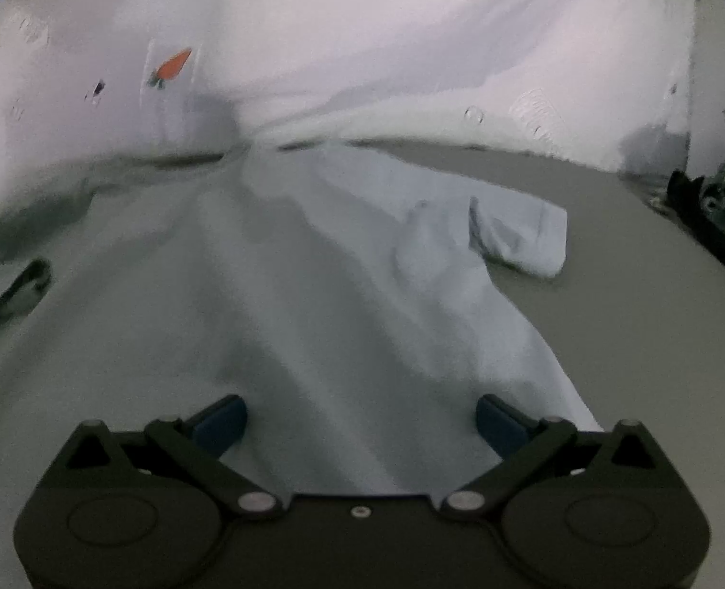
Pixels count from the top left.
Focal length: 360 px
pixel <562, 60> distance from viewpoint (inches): 14.4
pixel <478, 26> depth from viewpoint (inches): 13.5
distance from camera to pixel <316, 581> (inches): 1.4
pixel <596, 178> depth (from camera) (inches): 18.3
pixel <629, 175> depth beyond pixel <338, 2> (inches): 6.7
